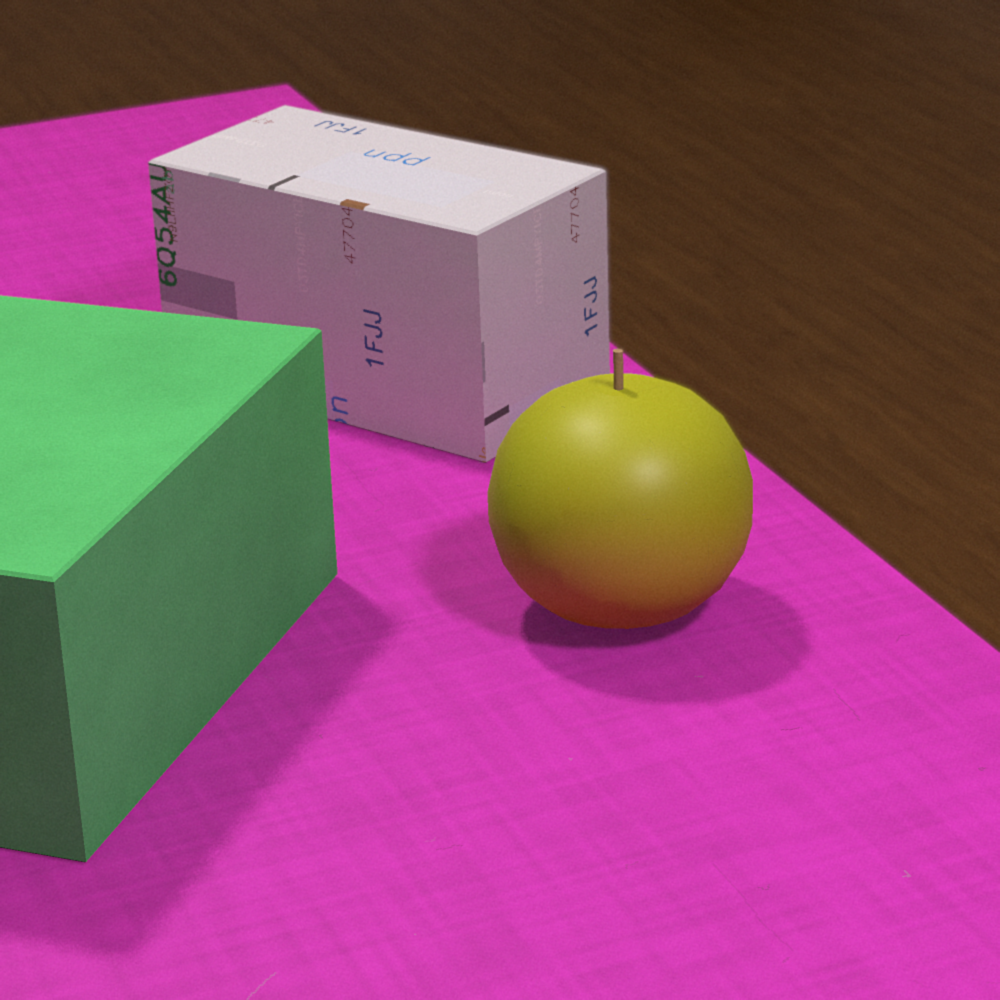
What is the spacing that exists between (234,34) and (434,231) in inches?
118.45

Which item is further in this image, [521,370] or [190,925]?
[521,370]

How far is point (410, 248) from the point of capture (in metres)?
0.790

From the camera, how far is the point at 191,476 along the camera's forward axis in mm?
648

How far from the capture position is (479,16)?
148.08 inches

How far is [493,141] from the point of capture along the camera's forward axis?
3.274 metres

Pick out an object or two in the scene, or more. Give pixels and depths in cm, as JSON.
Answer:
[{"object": "box", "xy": [395, 266], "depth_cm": 79.6}]

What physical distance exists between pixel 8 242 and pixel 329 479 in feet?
0.989

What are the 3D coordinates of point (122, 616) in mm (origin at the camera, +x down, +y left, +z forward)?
(26, 84, 622)

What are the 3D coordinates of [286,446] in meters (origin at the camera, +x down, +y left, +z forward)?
(-0.013, 0.054, 0.699)

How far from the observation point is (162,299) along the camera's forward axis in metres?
0.860

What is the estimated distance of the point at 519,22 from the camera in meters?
3.728

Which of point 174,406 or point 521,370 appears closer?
point 174,406

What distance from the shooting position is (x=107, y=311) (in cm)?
72.7

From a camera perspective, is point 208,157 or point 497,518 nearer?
point 497,518

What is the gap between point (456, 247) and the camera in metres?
0.780

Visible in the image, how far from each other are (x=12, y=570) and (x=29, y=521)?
24mm

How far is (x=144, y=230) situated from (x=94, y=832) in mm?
411
